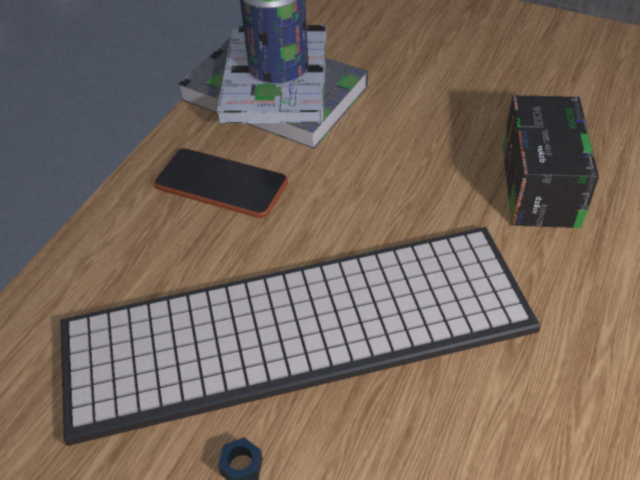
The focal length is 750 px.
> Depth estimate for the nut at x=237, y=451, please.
Approximately 62.1 centimetres.
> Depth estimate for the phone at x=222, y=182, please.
Approximately 83.5 centimetres.
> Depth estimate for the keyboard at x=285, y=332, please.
Approximately 68.8 centimetres.
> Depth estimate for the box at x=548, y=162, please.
Approximately 74.2 centimetres.
